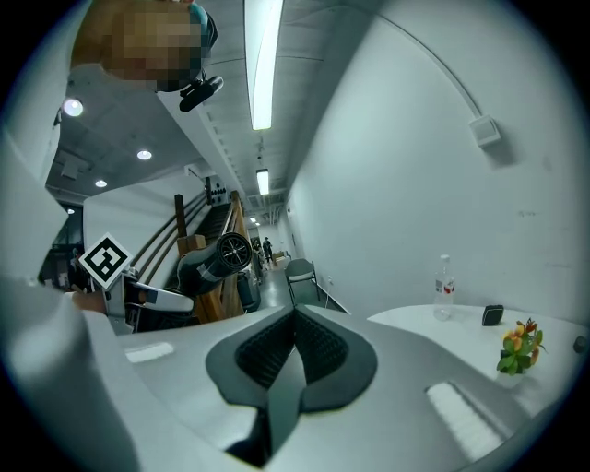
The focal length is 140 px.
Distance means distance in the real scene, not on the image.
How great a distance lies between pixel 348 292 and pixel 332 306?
615 mm

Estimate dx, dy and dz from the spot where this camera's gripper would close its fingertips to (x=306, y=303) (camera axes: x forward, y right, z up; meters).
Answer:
(2.077, 0.215, -1.079)

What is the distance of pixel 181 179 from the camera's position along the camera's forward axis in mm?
3106

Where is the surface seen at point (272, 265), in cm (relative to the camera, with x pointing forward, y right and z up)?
(483.1, -76.5, -103.1)

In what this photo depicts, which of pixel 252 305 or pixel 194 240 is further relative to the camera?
pixel 252 305

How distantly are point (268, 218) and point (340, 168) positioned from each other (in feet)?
12.782

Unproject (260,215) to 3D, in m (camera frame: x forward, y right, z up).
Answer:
(4.652, -1.148, 0.707)

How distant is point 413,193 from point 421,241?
0.760ft

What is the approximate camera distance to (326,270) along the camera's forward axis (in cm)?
196.9

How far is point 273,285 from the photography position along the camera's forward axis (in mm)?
3408

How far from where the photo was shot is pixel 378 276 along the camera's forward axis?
0.897m

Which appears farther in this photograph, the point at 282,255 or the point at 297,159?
the point at 282,255

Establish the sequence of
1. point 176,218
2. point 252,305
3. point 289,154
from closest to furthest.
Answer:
point 252,305, point 289,154, point 176,218

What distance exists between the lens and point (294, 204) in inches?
123.19

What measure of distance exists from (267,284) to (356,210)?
313.6cm

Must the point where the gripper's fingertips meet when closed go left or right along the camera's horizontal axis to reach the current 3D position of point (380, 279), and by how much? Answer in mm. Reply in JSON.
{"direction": "right", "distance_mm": 623}

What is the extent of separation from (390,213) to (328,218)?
0.877 meters

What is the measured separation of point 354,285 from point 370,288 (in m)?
0.252

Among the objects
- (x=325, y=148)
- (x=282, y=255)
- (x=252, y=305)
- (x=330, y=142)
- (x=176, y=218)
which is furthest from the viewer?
(x=282, y=255)

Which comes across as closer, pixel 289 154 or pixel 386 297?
pixel 386 297

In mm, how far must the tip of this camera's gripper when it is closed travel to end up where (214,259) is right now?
101

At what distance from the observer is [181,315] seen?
0.164m

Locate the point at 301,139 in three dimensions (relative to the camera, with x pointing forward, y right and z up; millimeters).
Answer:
(1748, 112, 1369)

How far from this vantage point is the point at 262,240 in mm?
4893

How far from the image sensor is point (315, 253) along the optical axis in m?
2.319

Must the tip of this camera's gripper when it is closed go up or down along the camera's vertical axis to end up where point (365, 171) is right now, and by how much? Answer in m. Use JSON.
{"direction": "up", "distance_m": 0.481}

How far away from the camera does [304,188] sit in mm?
2174
